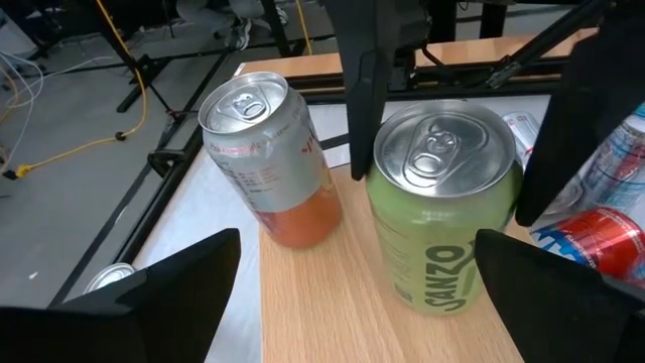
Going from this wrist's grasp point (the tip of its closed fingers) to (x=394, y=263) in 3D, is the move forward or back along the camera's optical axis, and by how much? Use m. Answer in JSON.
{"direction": "forward", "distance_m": 0.054}

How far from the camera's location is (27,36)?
11.706 ft

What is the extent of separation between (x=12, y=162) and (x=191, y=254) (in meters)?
3.353

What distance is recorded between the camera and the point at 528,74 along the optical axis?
51.4cm

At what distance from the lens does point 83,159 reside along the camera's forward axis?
2.275 meters

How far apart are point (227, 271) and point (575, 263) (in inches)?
3.58

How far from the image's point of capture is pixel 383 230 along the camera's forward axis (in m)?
0.146

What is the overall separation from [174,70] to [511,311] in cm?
319.4

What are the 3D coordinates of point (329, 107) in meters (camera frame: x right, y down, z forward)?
(0.007, -0.142, 0.600)

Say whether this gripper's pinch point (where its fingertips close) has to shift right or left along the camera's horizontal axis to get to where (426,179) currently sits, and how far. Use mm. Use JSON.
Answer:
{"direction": "right", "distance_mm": 28}

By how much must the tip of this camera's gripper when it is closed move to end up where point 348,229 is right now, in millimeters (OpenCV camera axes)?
(8, 16, 150)

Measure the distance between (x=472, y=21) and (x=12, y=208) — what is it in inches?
125.22

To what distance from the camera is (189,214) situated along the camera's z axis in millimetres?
517

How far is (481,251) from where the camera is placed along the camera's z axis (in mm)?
103

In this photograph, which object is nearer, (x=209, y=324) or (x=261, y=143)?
(x=209, y=324)

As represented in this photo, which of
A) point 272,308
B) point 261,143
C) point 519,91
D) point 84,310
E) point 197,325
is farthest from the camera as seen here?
point 519,91

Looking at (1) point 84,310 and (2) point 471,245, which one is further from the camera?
(2) point 471,245

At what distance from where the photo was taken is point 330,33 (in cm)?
245.0

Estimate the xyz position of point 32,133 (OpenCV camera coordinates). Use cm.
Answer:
(-244.3, -42.6, 269.4)

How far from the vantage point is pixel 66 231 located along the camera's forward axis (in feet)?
6.096

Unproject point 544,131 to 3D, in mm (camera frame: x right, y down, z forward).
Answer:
(80, -19, 118)

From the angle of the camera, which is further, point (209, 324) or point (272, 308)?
point (272, 308)

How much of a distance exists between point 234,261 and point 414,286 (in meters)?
0.106

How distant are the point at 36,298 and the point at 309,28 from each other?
241.8cm

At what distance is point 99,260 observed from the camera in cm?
165.8

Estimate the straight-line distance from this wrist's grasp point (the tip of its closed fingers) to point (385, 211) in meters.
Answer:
0.028

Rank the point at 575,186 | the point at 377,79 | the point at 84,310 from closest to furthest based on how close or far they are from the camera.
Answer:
1. the point at 84,310
2. the point at 377,79
3. the point at 575,186
